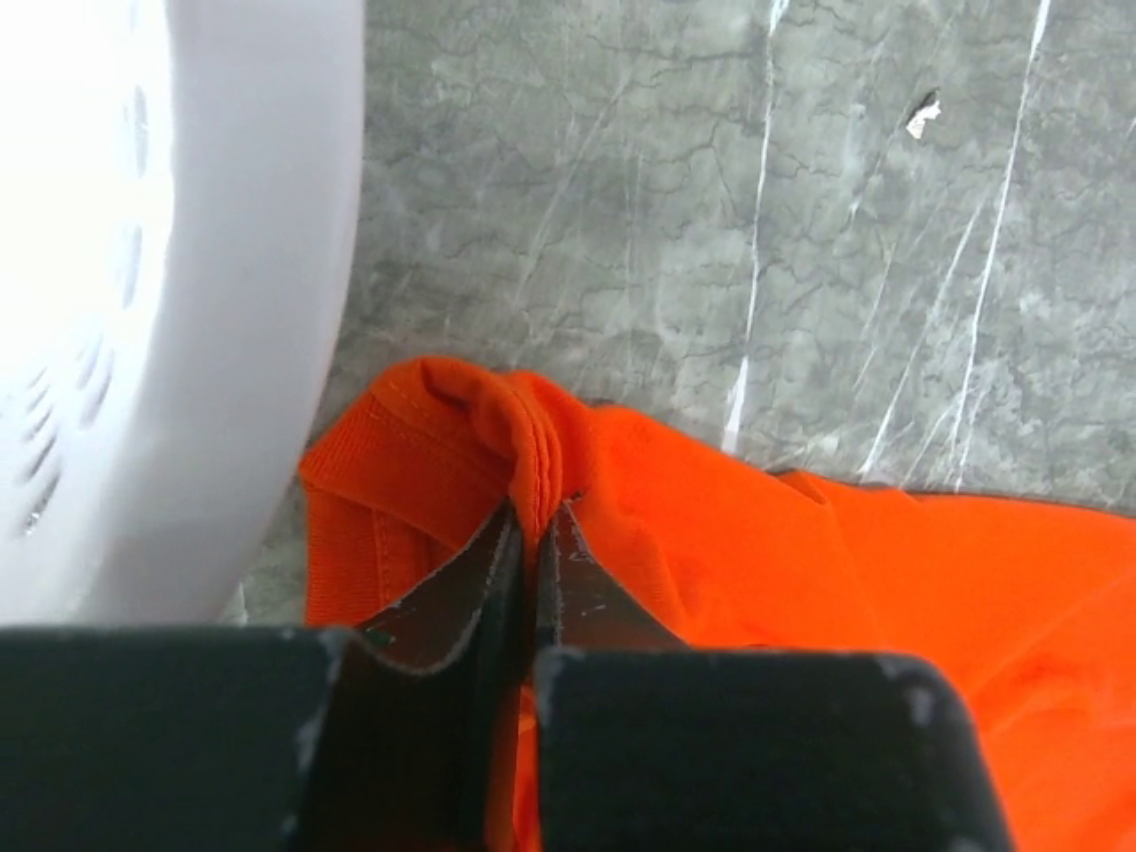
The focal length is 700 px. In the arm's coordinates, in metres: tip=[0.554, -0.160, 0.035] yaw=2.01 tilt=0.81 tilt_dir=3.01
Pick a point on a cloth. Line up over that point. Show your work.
Cloth: pixel (1012, 593)
Spot straight below the gripper: (510, 494)
Error right in the image ≈ 0.207 m
Error up in the image ≈ -0.070 m
Image right, in the arm's axes = (cos(yaw), sin(yaw)) = (cos(2.01), sin(2.01)) = (-0.425, 0.905)
Image up, in the arm's axes = (-sin(yaw), cos(yaw)) = (-0.905, -0.425)
Move = error right × image right + error up × image up = 0.207 × (-0.425, 0.905) + (-0.070) × (-0.905, -0.425) = (-0.025, 0.217) m
New position = tip + move = (0.554, -0.160) + (-0.025, 0.217) = (0.529, 0.057) m
Length of the move = √((-0.025)² + 0.217²) = 0.218 m
Lined up before moving (within 0.02 m)? 0.218 ≥ 0.02, so no
